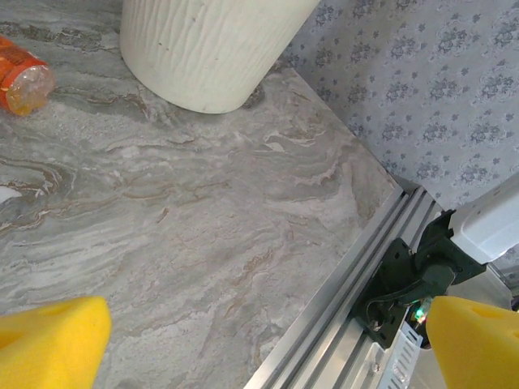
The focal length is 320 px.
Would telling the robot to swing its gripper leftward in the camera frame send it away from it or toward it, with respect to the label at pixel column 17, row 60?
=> toward it
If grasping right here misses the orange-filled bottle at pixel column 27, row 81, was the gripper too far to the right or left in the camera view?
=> right
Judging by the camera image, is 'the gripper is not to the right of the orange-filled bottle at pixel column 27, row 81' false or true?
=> false
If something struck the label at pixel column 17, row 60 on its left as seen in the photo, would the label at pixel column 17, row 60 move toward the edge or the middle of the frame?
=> the middle
